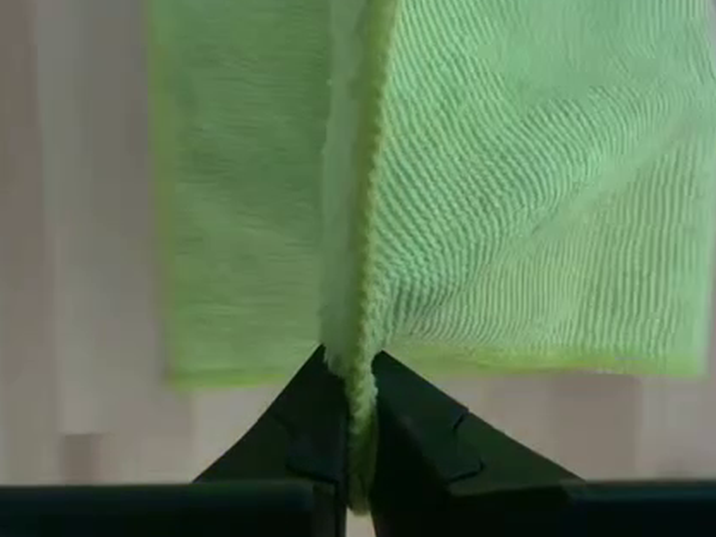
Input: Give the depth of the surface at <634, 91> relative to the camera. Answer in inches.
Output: 5.9in
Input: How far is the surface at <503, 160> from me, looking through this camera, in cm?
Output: 13.4cm
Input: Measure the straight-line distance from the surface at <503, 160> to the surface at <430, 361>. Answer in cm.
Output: 5.7cm
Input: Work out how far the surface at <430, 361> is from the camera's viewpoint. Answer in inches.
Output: 6.1in
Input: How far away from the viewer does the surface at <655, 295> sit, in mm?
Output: 161mm
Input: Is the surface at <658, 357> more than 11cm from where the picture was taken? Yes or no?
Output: yes
